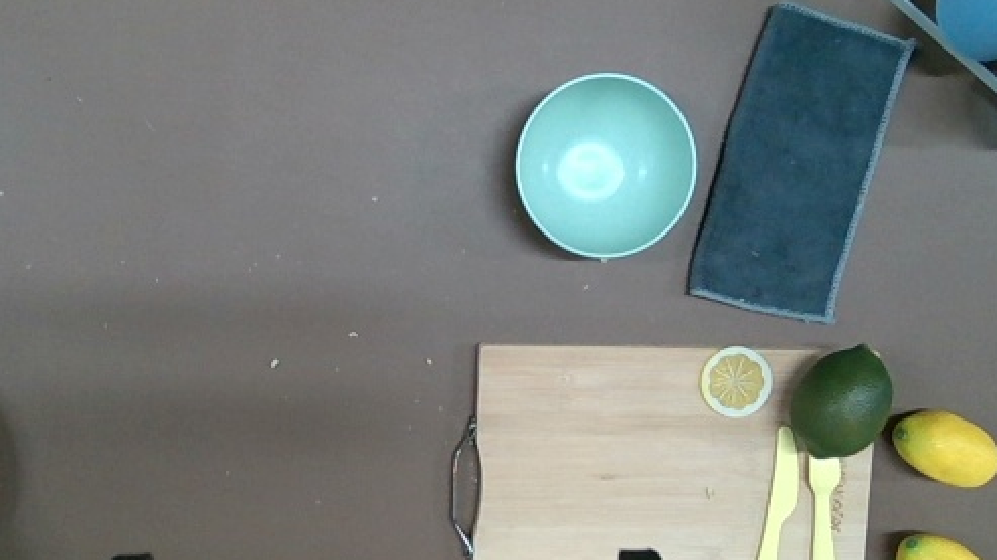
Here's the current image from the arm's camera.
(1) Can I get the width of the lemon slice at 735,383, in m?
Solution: 0.058 m
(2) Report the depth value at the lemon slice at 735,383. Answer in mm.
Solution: 628 mm
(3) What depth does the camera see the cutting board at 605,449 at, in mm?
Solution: 629 mm
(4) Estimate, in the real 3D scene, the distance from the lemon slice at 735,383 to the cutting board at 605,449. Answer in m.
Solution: 0.117 m
